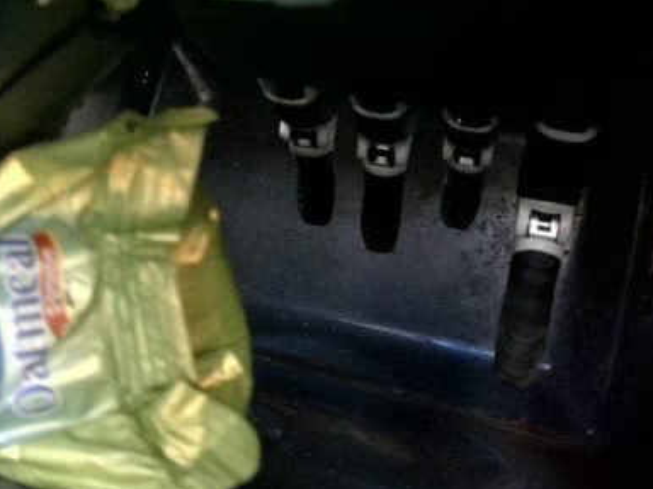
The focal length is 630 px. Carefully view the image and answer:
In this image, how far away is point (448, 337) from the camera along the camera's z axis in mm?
278

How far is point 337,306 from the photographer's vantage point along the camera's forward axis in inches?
11.71

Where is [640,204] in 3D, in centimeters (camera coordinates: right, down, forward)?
(13.7, -1.8, 25.5)

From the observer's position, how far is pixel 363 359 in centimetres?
28.0

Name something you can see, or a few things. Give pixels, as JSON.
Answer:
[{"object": "packet", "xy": [106, 354]}]

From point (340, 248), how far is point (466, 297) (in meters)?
0.063

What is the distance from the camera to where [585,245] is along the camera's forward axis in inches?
10.79

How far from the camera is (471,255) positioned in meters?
0.274

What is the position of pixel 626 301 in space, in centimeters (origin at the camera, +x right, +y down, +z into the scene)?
(12.5, 2.4, 24.5)

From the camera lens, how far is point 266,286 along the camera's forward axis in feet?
1.018

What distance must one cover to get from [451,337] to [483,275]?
0.103ft

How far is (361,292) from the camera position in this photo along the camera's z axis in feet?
0.961

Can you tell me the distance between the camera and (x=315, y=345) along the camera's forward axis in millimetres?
286
